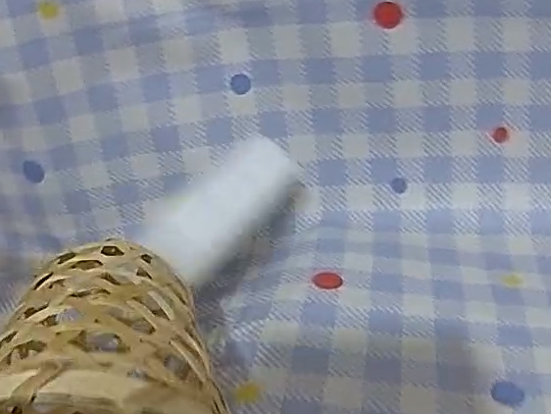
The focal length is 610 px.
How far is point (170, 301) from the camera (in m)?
0.199
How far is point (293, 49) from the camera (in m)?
0.302
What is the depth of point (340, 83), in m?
0.308
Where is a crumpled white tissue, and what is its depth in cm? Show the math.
Location: (227, 207)
Opposite edges: (196, 179), (252, 240)
Span in pixels = sqrt((252 - 196)^2 + (240 - 179)^2) = 83 px
True span: about 4.7 cm
Depth = focal length * true span / span in pixels = 610 * 4.7 / 83 = 34.5 cm
